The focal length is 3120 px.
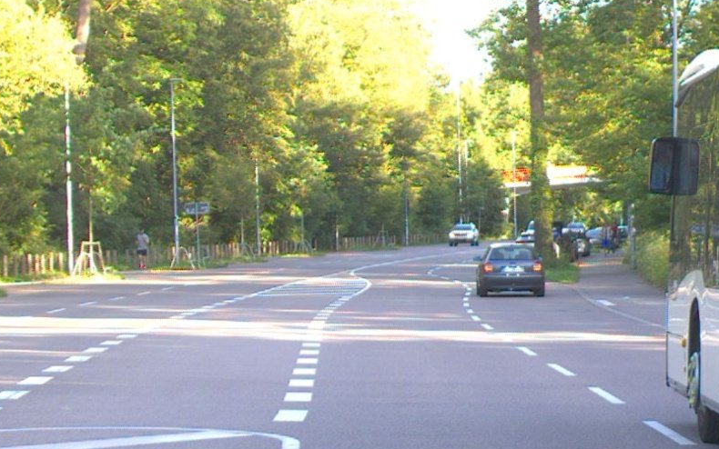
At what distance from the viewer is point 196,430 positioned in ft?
78.0

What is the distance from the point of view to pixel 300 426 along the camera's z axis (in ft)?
79.2

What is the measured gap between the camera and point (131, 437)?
897 inches

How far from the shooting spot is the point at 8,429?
23897 mm
